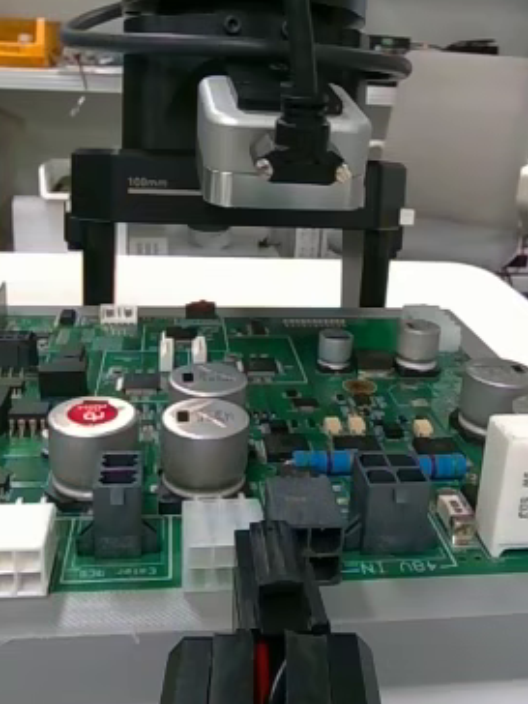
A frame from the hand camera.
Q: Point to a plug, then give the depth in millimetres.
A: (277, 573), 115 millimetres
